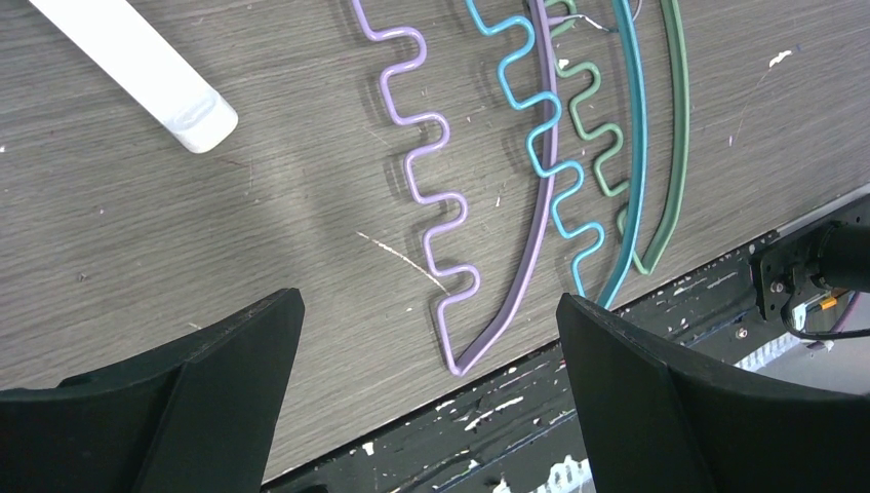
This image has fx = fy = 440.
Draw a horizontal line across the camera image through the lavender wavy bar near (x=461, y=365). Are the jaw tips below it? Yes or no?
no
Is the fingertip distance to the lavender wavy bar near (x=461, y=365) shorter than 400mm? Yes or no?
yes
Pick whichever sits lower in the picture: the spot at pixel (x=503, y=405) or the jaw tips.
the spot at pixel (x=503, y=405)
